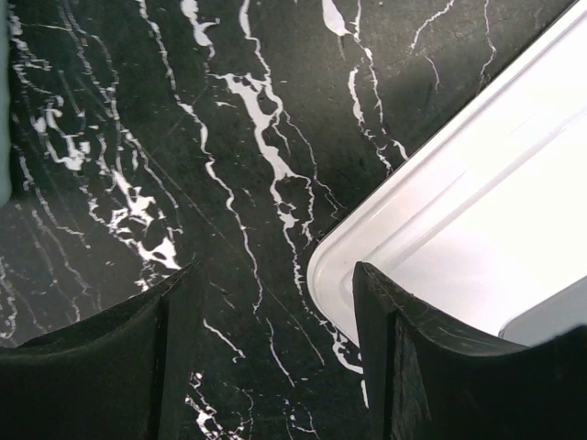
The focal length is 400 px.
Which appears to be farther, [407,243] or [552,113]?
[407,243]

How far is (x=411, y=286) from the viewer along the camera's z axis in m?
0.203

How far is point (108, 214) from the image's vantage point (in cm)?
26.2

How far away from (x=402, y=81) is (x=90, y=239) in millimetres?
224

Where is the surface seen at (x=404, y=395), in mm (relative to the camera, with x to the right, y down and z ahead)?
(23, 36, 80)

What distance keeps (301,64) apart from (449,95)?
0.243ft

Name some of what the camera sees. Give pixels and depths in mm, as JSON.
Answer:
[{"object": "white lid", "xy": [504, 211], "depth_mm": 178}]

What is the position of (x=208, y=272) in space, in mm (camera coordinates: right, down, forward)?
(-54, 34, 256)

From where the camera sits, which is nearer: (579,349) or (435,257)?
(579,349)

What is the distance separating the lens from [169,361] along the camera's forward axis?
0.104 m

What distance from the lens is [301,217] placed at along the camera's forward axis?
227 millimetres

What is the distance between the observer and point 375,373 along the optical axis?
110 millimetres

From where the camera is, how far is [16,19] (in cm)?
23.5

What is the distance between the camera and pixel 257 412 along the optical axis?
28.4cm

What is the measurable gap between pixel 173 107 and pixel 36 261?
6.64 inches

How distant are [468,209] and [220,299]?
16.0 cm

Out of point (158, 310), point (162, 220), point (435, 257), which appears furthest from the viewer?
point (162, 220)

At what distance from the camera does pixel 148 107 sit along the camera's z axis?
0.230 metres
